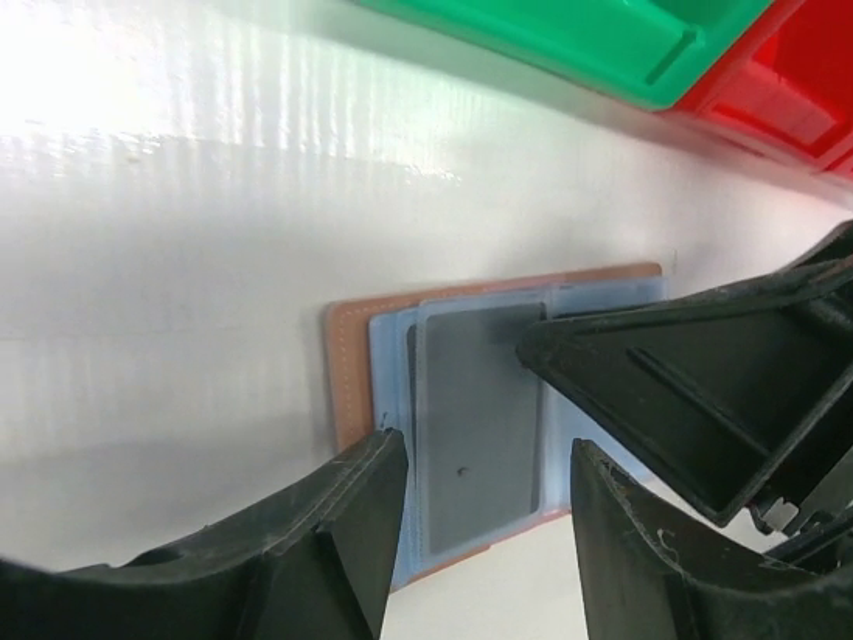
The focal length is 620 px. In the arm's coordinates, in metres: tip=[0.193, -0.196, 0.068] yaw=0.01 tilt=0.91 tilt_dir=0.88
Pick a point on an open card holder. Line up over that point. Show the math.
Open card holder: pixel (350, 365)
Going straight down, the gripper lands at: (360, 383)
Gap right in the image ≈ -0.003 m
Gap up in the image ≈ 0.006 m
Image right, in the arm's axes = (cos(yaw), sin(yaw)) = (cos(0.01), sin(0.01)) = (1.000, 0.010)
Image up, in the arm's axes = (-sin(yaw), cos(yaw)) = (-0.010, 1.000)
Move = gap right × image right + gap up × image up = -0.003 × (1.000, 0.010) + 0.006 × (-0.010, 1.000) = (-0.003, 0.006) m
New position = tip + move = (0.193, -0.196) + (-0.003, 0.006) = (0.190, -0.190) m
Length of the move = √((-0.003)² + 0.006²) = 0.007 m
Lined up before the move (within 0.02 m)? 0.007 < 0.02, so yes
